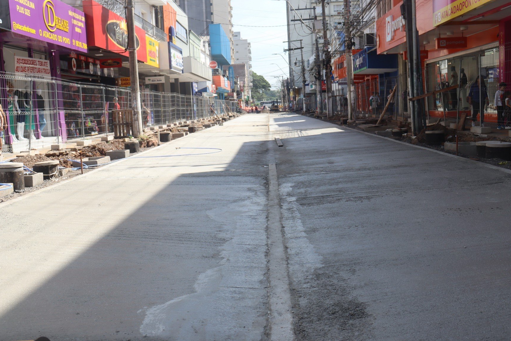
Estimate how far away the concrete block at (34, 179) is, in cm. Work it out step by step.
Endpoints: (24, 179), (43, 179)
True size ≈ 36.3 cm
Size in the image = 43 − 24 = 19 px
Focal length ≈ 520 px
Distance = focal length × true size ÷ size in the image = 520 × 36.3 ÷ 19 = 993.5 cm
